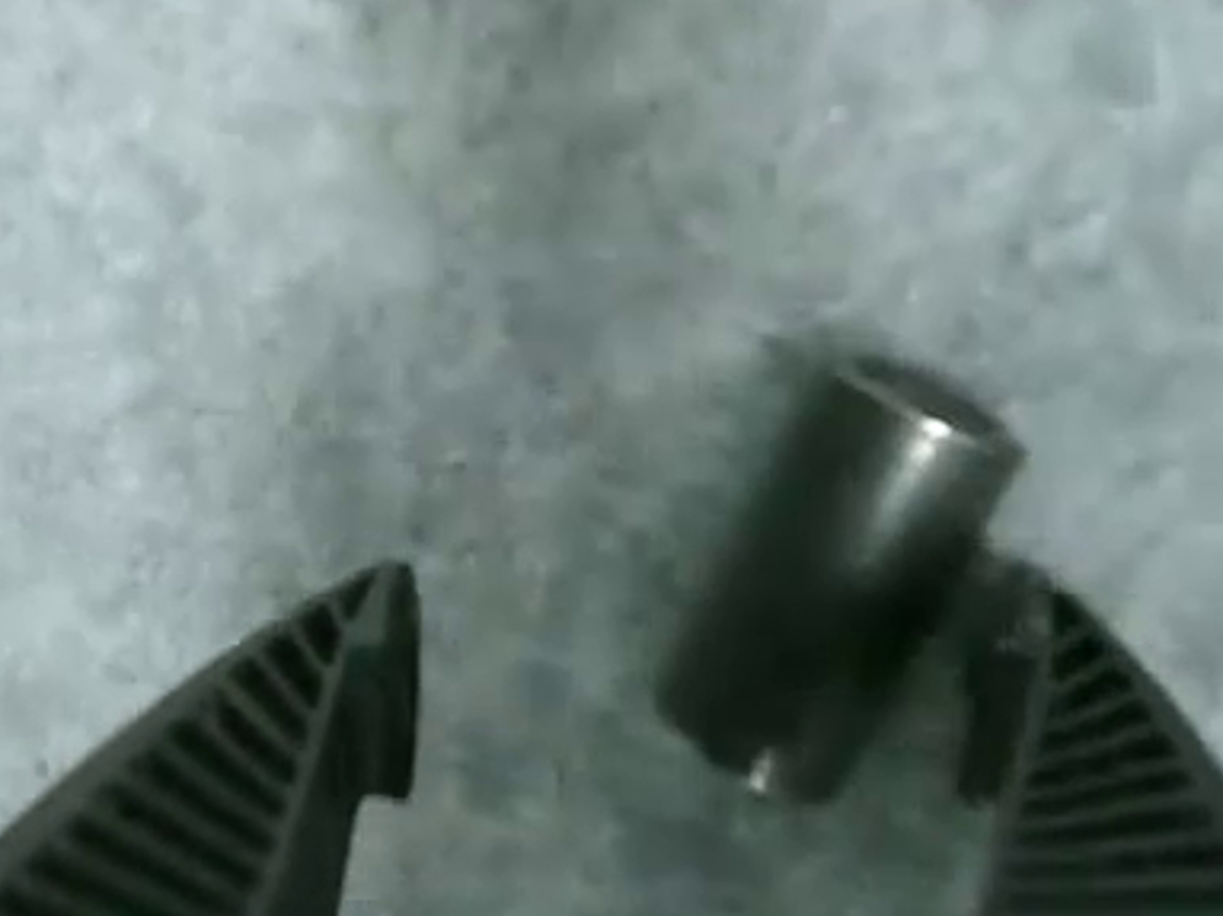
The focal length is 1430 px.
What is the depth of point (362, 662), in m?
0.112
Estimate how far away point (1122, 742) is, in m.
0.097
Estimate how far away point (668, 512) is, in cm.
13.0
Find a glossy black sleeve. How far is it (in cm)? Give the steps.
Location: (847, 563)
Opposite edges: (735, 772), (944, 380)
Span in the image = √((944 - 735)² + (772 - 380)²) = 444 px
Real span ≈ 3.6 cm
Distance from the camera = focal length · real span / span in the image = 1430 · 3.6 / 444 = 11.6 cm
